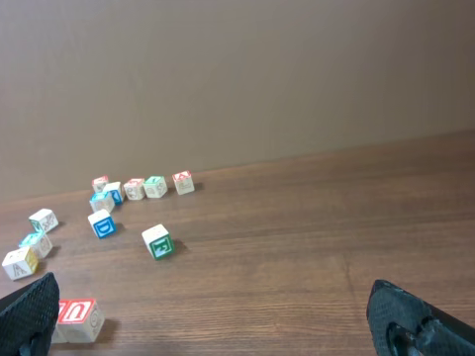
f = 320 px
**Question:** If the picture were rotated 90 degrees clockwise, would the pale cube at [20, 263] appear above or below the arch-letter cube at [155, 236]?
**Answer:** Above.

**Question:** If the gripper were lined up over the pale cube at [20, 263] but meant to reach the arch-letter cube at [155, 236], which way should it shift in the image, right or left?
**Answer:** Right.

